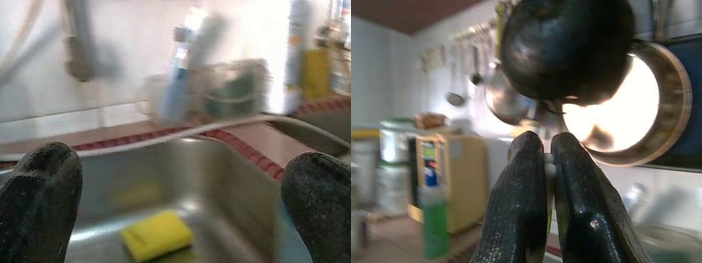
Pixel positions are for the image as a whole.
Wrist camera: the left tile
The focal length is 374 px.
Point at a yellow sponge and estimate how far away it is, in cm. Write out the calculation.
Location: (156, 234)
Opposite edges: (126, 249), (186, 225)
Size in the image = sqrt((186 - 126)^2 + (249 - 225)^2) = 65 px
Physical size ≈ 9.9 cm
Depth = focal length * physical size / size in the image = 374 * 9.9 / 65 = 57.0 cm
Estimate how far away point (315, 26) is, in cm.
70.3
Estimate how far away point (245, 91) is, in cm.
57.6
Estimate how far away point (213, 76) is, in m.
0.561
